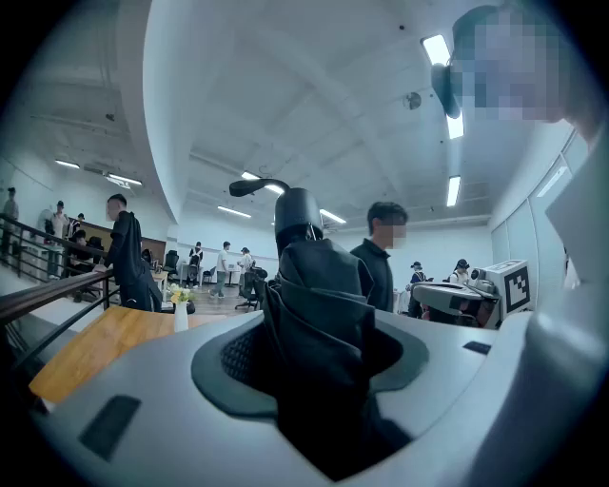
Depth estimate for the spot at pixel 305,126, please.
(1) 2.3 m (2) 4.8 m (3) 0.5 m (4) 1.1 m
Answer:
(1)
Depth estimate for the spot at pixel 404,155, please.
(1) 2.6 m (2) 1.5 m
Answer:
(1)
Depth estimate for the spot at pixel 256,115, please.
(1) 3.8 m (2) 2.0 m (3) 0.5 m (4) 1.0 m
Answer:
(2)
Depth estimate for the spot at pixel 338,131, please.
(1) 2.3 m (2) 1.1 m (3) 0.5 m
Answer:
(1)
Depth estimate for the spot at pixel 416,229, please.
(1) 1.9 m (2) 4.1 m
Answer:
(2)
Depth estimate for the spot at pixel 209,173, please.
(1) 2.0 m (2) 3.4 m
Answer:
(2)
Kindly provide the distance between the spot at pixel 338,131 and the spot at pixel 258,283.
(1) 3.1 m (2) 10.6 m (3) 5.8 m (4) 1.7 m
Answer:
(1)
What's the camera's distance to the spot at pixel 258,283?
(1) 4.7 m (2) 9.8 m (3) 20.7 m (4) 2.2 m
Answer:
(4)
